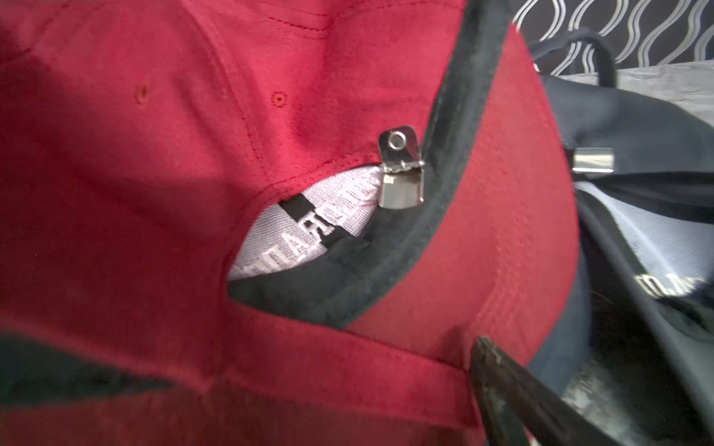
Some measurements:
For alignment with the small silver metal buckle at (402, 164), the direction of travel is right.
In the wrist camera frame, the gripper points at the small silver metal buckle at (402, 164) by going up.
The along-axis distance from the fingertips to the small silver metal buckle at (402, 164) works out to 3.2 cm.
